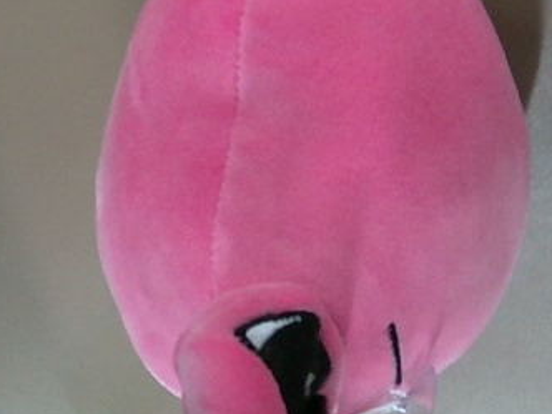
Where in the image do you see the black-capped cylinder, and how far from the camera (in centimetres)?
This photo doesn't show any black-capped cylinder.
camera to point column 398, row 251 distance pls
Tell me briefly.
Point column 398, row 251 is at a depth of 15.4 centimeters.
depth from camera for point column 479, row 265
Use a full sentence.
The camera's distance to point column 479, row 265 comes out to 17.4 centimeters.
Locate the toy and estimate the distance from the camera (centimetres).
column 316, row 143, 15.1 centimeters
